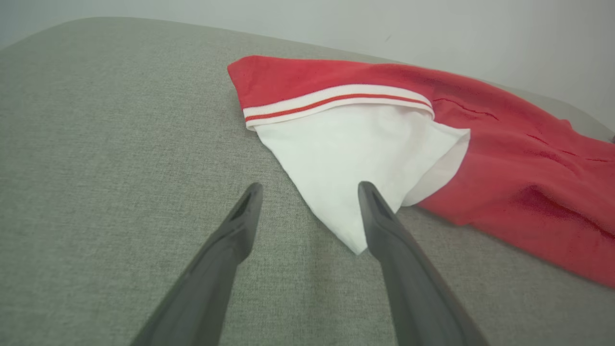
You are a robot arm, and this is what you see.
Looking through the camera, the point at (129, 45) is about 25.6 centimetres away.
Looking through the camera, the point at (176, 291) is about 6.1 centimetres away.
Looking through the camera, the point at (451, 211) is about 16.3 centimetres away.
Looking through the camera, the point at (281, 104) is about 18.4 centimetres away.
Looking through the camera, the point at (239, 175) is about 16.4 centimetres away.
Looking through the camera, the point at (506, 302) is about 14.9 centimetres away.
